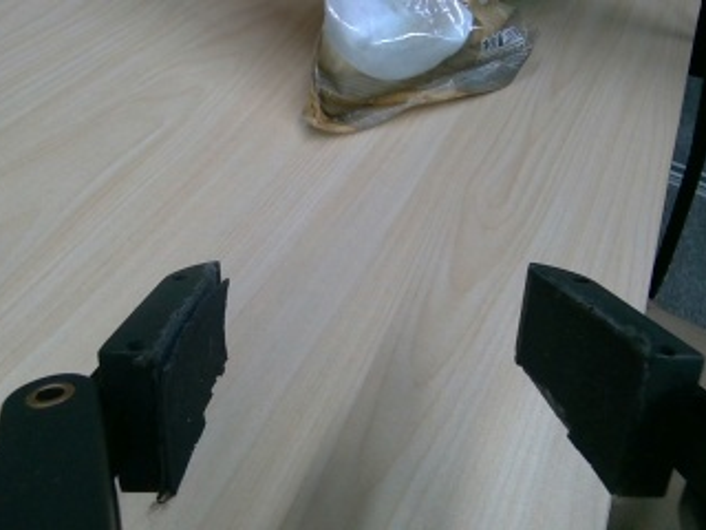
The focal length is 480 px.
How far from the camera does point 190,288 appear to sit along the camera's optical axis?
8.6 centimetres

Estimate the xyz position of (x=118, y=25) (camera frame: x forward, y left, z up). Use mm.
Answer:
(274, 139, 141)

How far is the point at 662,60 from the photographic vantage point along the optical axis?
0.302 meters

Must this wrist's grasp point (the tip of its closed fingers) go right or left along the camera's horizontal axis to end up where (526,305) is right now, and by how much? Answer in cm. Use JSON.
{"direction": "right", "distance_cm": 3.2}

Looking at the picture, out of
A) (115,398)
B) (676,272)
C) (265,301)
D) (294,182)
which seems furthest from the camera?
(676,272)

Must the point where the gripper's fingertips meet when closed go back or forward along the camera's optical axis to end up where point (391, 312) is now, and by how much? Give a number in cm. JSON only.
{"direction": "forward", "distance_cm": 7.0}

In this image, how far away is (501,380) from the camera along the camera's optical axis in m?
0.172

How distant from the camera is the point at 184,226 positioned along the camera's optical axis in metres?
0.197

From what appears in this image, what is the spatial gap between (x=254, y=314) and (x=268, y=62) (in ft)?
0.522

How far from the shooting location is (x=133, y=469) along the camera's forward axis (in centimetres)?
7.0

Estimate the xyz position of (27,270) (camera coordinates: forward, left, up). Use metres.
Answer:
(0.178, 0.126, -0.002)

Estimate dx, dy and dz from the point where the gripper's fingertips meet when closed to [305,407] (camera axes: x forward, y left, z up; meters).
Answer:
(0.046, 0.020, -0.040)

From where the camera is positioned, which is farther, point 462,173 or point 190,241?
point 462,173

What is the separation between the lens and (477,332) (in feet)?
0.599

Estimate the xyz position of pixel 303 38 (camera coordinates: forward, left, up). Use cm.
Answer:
(28.3, 3.0, 13.4)

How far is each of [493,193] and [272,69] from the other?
0.138 m

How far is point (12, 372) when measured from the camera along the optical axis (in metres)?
0.156

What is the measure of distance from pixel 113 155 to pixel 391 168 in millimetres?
129

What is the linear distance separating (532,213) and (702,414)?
0.524 ft

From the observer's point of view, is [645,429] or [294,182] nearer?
[645,429]

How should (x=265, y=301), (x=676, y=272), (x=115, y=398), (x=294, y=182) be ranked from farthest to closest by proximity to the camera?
1. (x=676, y=272)
2. (x=294, y=182)
3. (x=265, y=301)
4. (x=115, y=398)

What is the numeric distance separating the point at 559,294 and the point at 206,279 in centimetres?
6.6

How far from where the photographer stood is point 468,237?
20.8cm

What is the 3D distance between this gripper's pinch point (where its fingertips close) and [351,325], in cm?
6.7

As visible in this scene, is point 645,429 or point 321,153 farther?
point 321,153

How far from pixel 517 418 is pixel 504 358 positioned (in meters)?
0.022

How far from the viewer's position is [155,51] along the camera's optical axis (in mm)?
263
